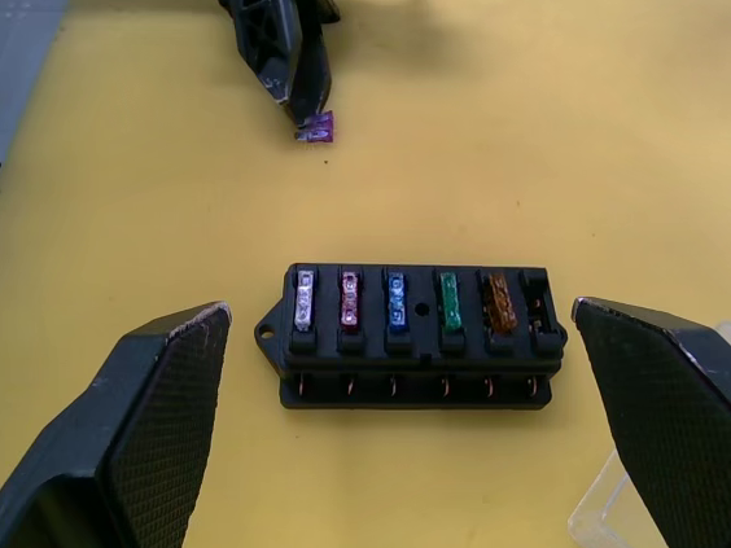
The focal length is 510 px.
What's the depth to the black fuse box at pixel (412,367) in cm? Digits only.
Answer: 16.6
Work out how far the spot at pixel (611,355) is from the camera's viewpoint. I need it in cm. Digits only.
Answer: 9.2
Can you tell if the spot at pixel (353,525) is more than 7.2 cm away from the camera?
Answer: yes
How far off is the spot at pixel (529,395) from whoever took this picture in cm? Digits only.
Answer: 17.6
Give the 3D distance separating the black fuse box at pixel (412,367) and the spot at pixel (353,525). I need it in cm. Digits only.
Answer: 5.5
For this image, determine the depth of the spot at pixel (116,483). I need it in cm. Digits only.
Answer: 5.7
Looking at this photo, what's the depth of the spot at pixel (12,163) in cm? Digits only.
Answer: 23.6
